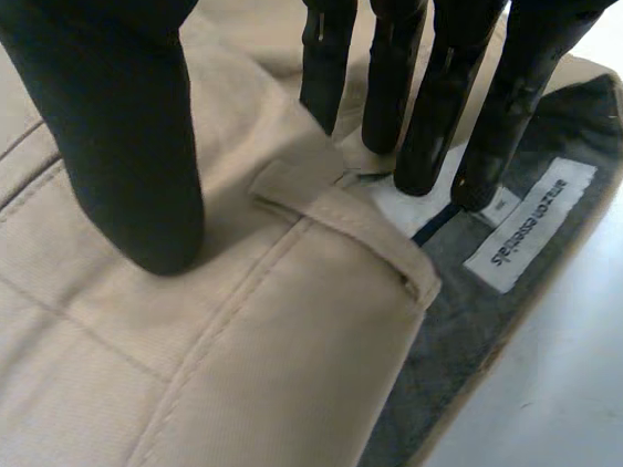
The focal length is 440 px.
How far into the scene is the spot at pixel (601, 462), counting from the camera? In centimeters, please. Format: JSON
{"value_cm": 11.4}
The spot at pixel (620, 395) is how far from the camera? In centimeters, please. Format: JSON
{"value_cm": 12.3}
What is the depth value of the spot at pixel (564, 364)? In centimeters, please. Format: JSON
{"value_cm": 13.1}
